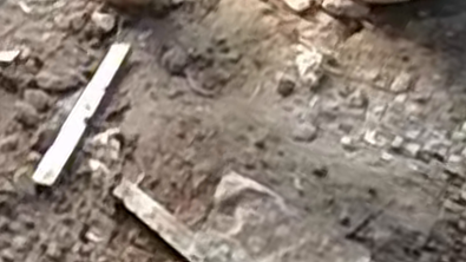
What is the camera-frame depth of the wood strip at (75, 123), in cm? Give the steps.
Opposite edges: (126, 42), (38, 187)
Physical span across the line of sight: about 16.7 cm
Span in pixels = sqrt((126 - 38)^2 + (187 - 42)^2) = 170 px
Focal length: about 910 px
Depth = focal length * physical span / span in pixels = 910 * 16.7 / 170 = 89.4 cm
